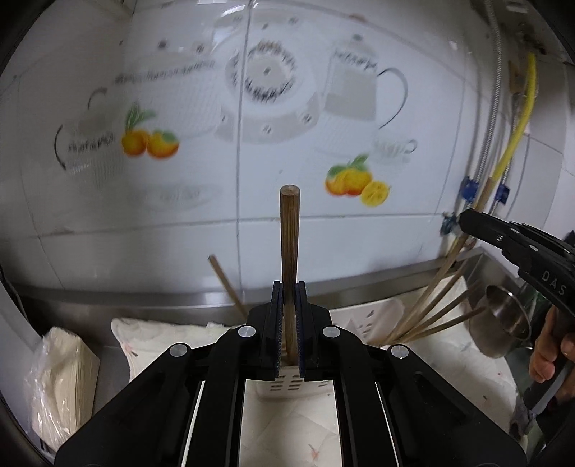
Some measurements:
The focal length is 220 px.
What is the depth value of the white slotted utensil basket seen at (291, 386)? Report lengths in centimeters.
22.3 centimetres
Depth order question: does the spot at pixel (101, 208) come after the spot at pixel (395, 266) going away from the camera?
No
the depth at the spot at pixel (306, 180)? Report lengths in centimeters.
24.4 centimetres
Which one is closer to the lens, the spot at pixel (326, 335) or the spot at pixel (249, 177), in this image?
The spot at pixel (326, 335)
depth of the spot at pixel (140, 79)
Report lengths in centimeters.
13.7 centimetres
